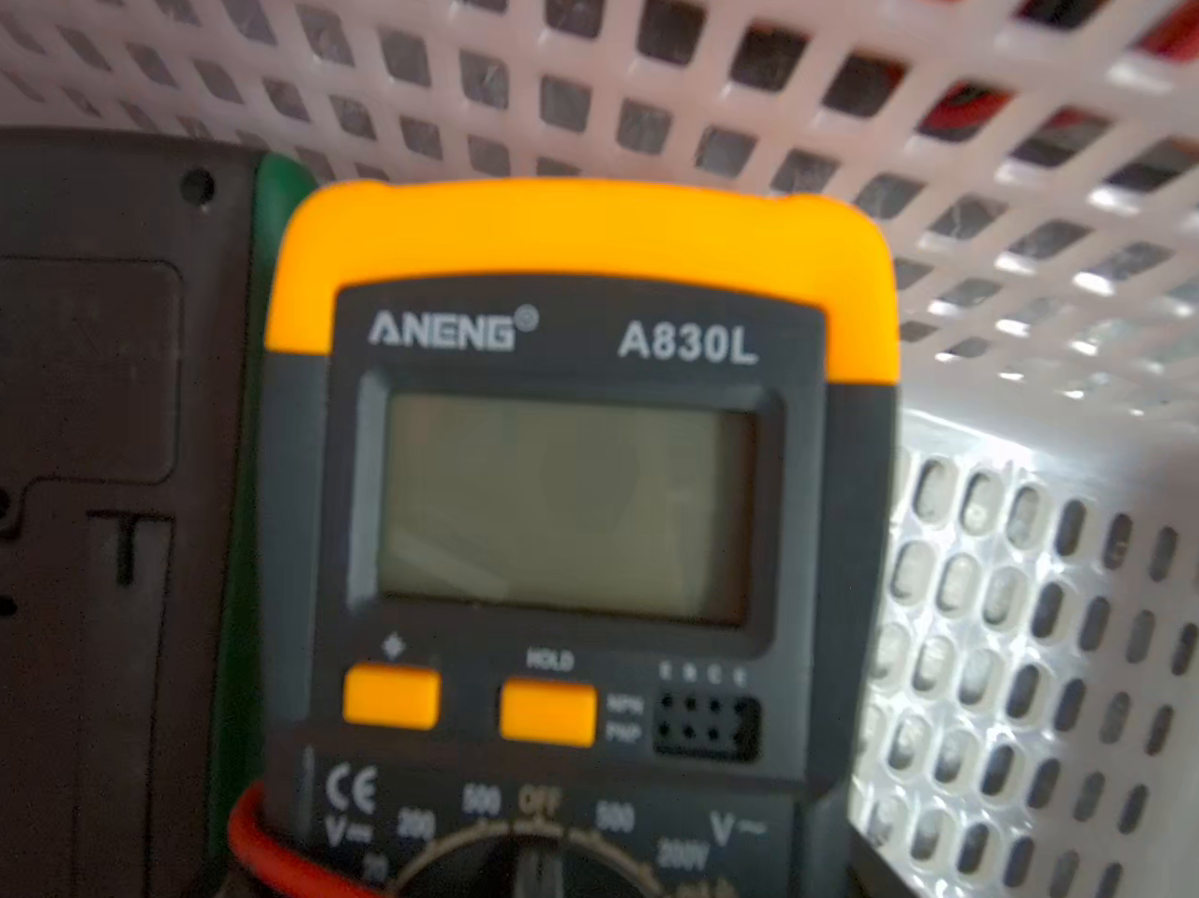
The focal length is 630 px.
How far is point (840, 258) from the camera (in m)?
0.07
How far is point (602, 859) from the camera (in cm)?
6.8
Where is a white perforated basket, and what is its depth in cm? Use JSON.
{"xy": [1152, 779], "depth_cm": 12.8}
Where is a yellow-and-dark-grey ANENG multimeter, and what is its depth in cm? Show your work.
Pixel: (575, 454)
Endpoints: (257, 549), (876, 596)
Size in pixels = sqrt((876 - 257)^2 + (596 - 549)^2) = 621 px
Actual size ≈ 6.9 cm
Distance = focal length * actual size / size in pixels = 630 * 6.9 / 621 = 7.0 cm
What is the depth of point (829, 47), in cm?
6.4
